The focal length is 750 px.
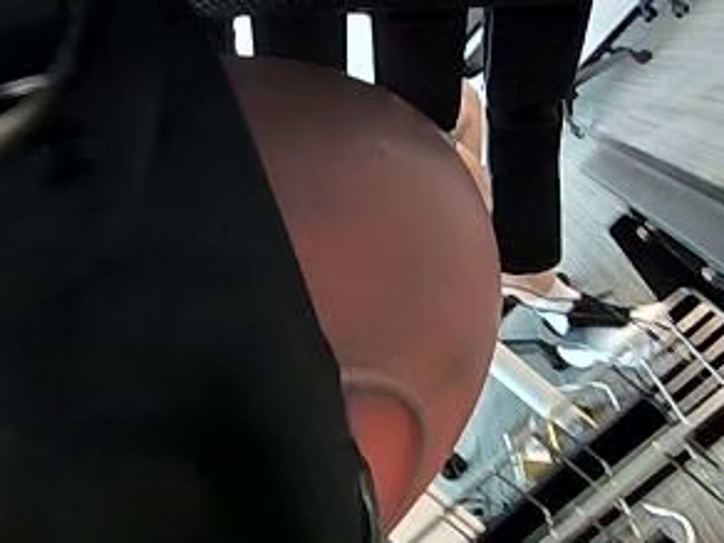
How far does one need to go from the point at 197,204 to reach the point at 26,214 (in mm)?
12

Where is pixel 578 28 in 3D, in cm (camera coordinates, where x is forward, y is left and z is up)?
(11.5, -3.4, 3.8)

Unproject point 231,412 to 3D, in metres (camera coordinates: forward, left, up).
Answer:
(0.061, 0.010, -0.011)

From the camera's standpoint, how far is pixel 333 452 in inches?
2.88

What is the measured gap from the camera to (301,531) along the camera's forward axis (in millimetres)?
70

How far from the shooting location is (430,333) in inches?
4.34

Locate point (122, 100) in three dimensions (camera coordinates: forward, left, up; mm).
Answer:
(50, 16, 11)

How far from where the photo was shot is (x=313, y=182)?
0.301ft

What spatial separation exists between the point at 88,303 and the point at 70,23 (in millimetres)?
19

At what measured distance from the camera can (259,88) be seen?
0.293 feet

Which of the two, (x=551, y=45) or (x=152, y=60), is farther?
(x=551, y=45)

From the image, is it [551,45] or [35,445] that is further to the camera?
[551,45]

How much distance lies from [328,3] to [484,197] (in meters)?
0.058

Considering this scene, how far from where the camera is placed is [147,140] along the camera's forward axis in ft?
0.170

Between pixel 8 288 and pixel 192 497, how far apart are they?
2.3cm

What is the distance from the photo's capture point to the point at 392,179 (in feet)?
0.327

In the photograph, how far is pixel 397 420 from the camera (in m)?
0.111

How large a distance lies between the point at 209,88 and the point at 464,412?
0.082 metres

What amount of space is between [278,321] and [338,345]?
0.037 m

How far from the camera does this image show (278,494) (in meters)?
0.067
